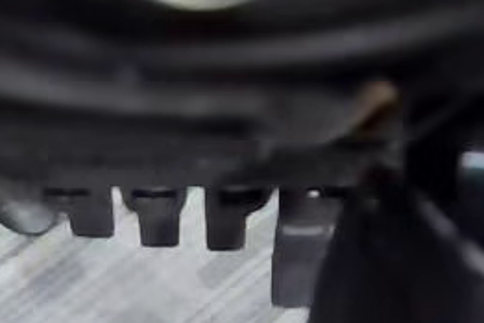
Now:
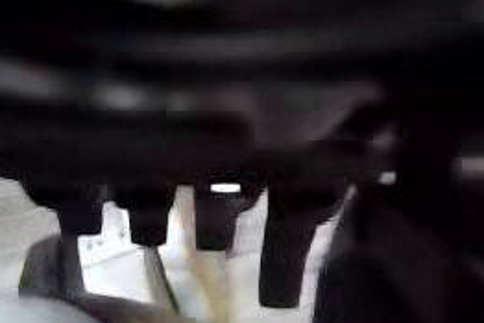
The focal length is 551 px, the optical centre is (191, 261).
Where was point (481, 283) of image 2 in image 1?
on the gripper
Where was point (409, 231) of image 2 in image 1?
on the gripper
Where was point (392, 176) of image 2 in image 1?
on the gripper
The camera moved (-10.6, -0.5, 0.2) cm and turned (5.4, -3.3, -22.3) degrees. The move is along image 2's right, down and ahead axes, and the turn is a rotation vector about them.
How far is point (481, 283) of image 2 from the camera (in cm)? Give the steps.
Same point in image 1: it moves with the camera, so can't triangulate
Estimated depth ≈ 3.7 cm
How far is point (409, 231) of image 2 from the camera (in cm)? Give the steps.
Same point in image 1: it moves with the camera, so can't triangulate
Estimated depth ≈ 4.3 cm
